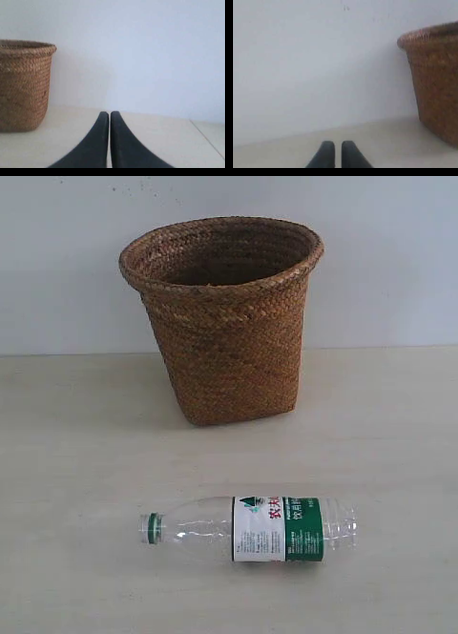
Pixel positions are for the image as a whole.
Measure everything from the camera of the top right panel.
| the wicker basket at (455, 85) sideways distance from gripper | 22.5 cm to the right |
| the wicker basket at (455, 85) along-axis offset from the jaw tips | 34.4 cm |
